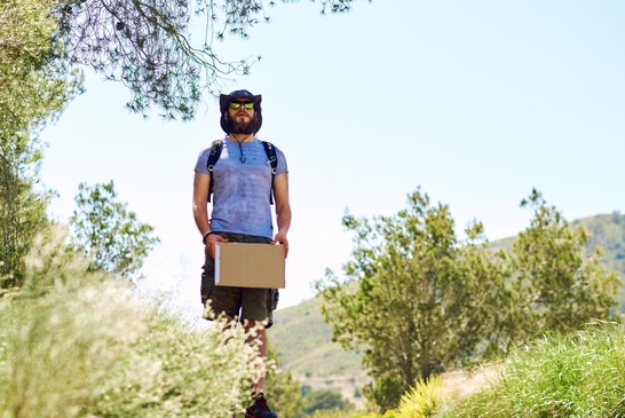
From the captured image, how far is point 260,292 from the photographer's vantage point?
21.5 ft

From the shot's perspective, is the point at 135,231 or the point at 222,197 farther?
the point at 135,231

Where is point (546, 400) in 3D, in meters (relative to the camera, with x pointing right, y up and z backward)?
(2.20, -1.80, -9.03)

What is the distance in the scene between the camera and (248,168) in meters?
6.73

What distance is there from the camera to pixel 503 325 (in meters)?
24.6

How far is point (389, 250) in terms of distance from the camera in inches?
941

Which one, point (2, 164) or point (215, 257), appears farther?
point (2, 164)

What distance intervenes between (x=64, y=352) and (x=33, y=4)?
5329 millimetres

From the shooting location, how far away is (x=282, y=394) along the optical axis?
4875 cm

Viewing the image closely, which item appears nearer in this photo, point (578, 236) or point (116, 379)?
point (116, 379)

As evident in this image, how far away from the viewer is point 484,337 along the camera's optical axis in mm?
24558

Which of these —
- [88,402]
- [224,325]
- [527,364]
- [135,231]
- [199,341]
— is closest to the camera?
[88,402]

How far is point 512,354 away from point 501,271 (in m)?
14.2

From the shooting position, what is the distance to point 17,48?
8.74 metres

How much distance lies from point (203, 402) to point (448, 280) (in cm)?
1919

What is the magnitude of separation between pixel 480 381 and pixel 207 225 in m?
6.91

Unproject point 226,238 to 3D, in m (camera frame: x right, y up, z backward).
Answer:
(-0.59, -0.20, -6.63)

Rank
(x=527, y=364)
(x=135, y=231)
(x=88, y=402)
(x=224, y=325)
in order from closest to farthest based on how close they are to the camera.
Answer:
(x=88, y=402) → (x=224, y=325) → (x=527, y=364) → (x=135, y=231)

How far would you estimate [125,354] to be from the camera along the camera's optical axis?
4.54 meters

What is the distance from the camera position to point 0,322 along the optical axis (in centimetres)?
487

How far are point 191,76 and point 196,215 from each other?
5.25 m

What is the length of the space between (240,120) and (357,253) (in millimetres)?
17677

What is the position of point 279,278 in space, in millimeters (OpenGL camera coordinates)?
(-217, -466, -6447)
